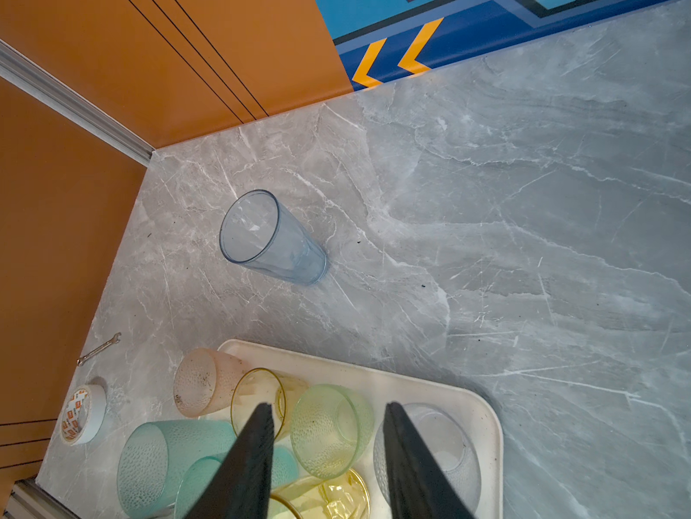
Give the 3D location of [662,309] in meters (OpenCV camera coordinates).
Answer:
(0.282, 0.041, 0.273)

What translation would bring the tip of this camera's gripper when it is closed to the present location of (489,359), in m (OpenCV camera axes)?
(0.154, 0.049, 0.217)

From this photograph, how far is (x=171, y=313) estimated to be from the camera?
526 millimetres

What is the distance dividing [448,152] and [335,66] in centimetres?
25.5

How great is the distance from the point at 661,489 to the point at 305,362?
0.33 m

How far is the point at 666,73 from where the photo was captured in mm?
328

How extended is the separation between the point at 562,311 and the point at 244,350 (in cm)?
39.6

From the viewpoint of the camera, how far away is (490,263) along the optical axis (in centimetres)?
34.0

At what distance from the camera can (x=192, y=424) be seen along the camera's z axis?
34.5 centimetres

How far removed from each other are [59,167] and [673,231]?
3.332 ft

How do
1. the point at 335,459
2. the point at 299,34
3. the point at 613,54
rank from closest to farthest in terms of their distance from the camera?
the point at 335,459, the point at 613,54, the point at 299,34

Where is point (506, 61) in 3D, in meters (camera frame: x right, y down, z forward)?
(0.224, -0.259, 0.409)

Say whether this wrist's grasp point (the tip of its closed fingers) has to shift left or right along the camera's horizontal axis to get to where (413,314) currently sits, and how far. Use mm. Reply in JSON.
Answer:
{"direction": "right", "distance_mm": 86}

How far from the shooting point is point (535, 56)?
39.4 centimetres

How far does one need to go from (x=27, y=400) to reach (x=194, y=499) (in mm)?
594

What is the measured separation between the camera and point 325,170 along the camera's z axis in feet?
1.58

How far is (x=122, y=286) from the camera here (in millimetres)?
614

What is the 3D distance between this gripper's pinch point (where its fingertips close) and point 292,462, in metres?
0.31

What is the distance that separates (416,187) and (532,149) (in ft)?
0.46

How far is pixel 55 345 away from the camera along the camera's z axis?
2.005 feet

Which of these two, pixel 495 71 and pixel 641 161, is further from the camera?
pixel 495 71

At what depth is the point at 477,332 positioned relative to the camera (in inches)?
12.76

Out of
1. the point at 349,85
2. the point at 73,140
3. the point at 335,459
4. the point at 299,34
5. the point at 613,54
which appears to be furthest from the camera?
the point at 73,140

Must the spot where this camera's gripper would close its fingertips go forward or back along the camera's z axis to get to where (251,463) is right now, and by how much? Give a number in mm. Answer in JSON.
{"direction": "back", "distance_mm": 25}

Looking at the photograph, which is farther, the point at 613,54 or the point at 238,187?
the point at 238,187

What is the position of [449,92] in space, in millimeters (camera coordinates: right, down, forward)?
(152, -231, 431)

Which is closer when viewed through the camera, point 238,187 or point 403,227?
point 403,227
